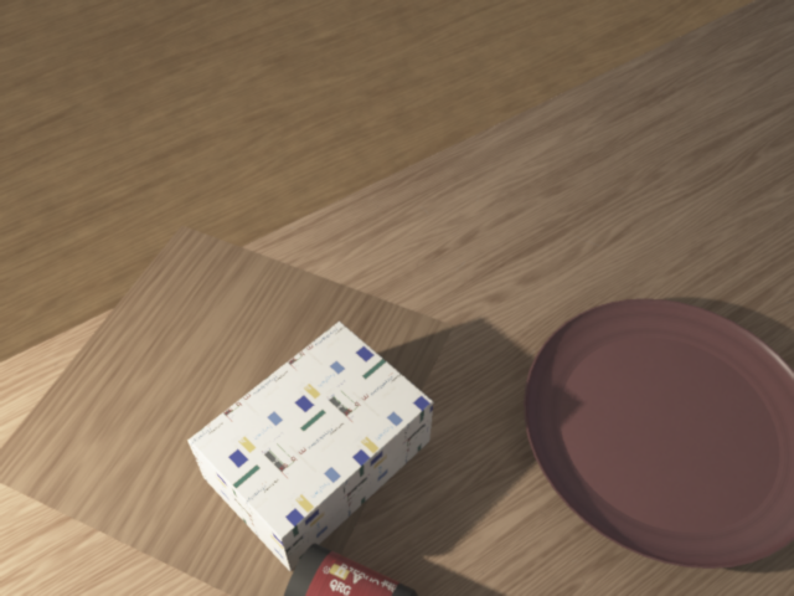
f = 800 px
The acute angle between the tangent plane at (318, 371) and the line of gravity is 90 degrees.
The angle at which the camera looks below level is 53 degrees.
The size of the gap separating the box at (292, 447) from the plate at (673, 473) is 0.081 m.
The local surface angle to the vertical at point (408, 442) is 0 degrees.
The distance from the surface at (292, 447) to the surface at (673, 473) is 0.318 m.
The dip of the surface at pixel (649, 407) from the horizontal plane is 0 degrees.
